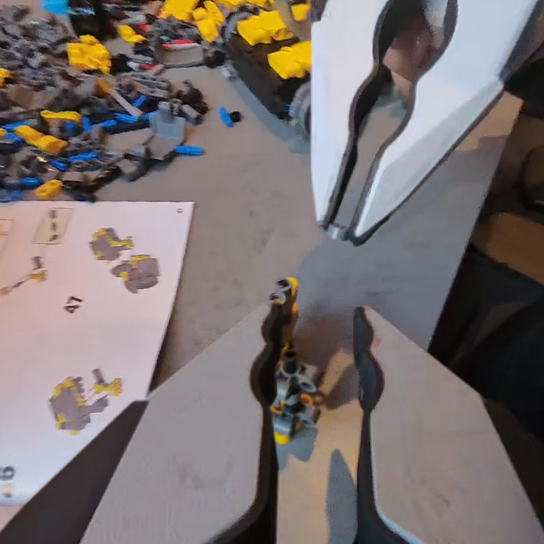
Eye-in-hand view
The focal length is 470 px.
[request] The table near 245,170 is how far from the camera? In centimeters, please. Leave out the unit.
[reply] 32.3
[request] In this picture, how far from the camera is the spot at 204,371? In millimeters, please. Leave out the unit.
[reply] 103
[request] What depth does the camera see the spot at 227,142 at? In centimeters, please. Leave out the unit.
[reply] 34.4
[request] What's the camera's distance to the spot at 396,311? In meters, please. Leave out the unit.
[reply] 0.240
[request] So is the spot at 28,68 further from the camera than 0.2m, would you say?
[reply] yep
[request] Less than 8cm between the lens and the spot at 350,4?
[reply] nope
